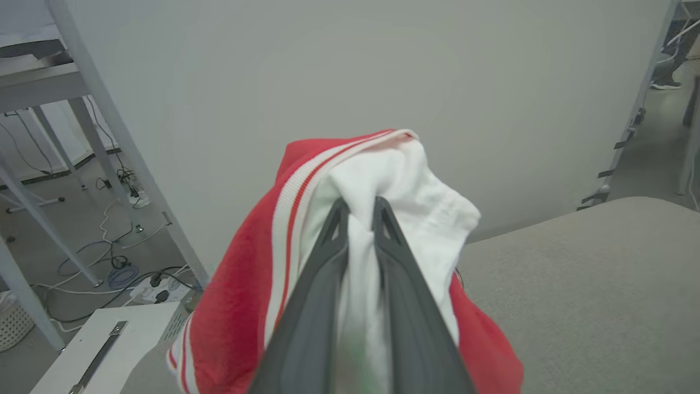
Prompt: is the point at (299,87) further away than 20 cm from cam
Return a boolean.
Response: true

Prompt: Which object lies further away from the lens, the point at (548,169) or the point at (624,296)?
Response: the point at (548,169)

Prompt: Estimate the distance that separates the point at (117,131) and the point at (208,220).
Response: 23.1 cm

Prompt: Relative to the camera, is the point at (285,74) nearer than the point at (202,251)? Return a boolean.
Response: true

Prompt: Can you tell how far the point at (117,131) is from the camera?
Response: 45.5 cm

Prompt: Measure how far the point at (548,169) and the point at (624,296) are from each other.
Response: 44.0 cm

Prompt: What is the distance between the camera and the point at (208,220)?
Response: 57.6 cm

